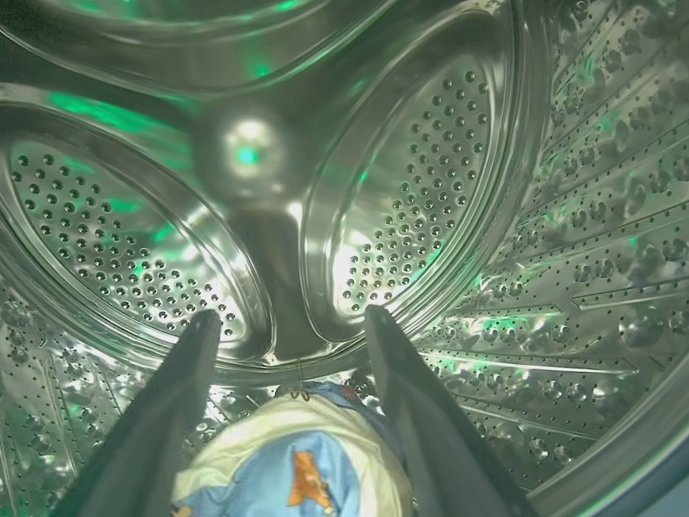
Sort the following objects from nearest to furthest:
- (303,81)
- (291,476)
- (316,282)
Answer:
1. (291,476)
2. (303,81)
3. (316,282)

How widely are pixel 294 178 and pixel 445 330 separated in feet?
0.699

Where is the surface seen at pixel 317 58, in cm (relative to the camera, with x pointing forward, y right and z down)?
(29.3, -2.1, -15.6)

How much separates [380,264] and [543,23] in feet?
0.798

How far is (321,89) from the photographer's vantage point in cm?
30.5

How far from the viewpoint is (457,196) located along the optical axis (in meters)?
0.381

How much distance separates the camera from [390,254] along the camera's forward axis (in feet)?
1.272

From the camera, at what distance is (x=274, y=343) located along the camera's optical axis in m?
0.392

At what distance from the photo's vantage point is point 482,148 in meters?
0.364

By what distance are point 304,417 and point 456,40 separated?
324 mm

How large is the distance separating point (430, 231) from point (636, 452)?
0.267 meters

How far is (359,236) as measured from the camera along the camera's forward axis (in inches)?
14.67

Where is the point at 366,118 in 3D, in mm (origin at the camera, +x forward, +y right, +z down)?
(326, 19, -119)

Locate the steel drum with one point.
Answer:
(610, 214)

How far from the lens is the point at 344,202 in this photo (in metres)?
0.354

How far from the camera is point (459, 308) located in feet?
1.266

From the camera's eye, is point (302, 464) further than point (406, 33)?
No

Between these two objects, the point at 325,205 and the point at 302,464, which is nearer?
the point at 302,464
